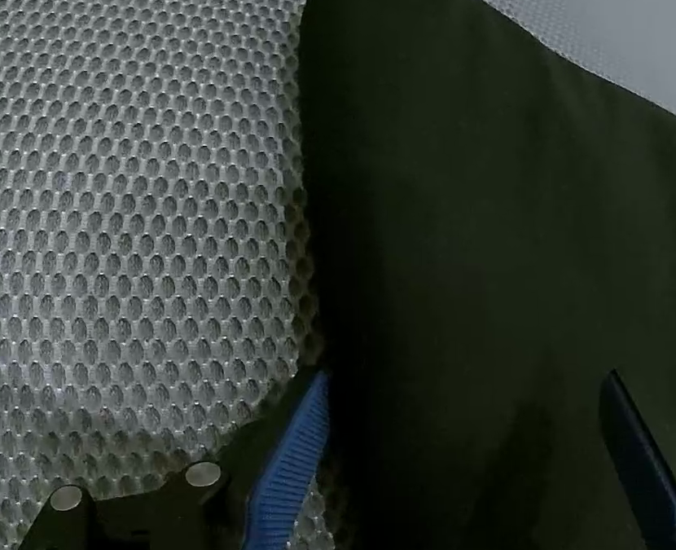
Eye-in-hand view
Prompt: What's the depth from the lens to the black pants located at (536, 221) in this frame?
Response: 163 millimeters

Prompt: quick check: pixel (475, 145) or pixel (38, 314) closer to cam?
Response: pixel (38, 314)

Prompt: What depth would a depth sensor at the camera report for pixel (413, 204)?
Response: 145 millimeters

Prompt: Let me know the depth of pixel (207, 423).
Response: 125 millimeters

